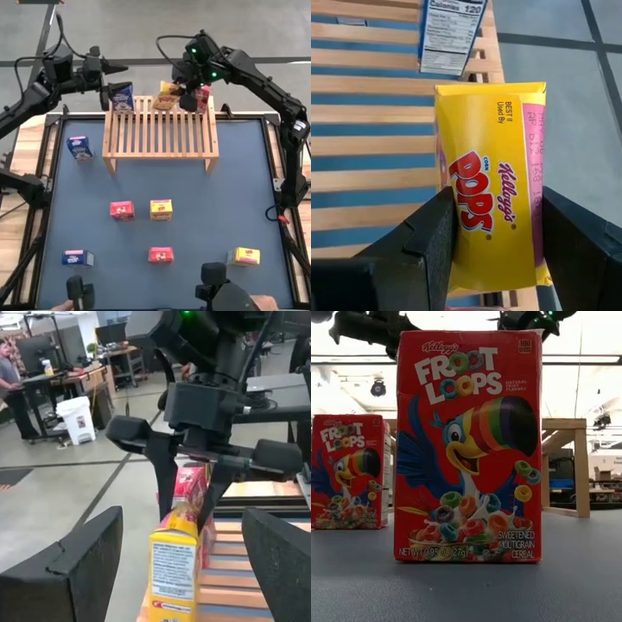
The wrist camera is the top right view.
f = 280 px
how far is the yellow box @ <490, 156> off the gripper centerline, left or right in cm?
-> left by 0.6 centimeters
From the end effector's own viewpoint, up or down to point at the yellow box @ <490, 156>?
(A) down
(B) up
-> B
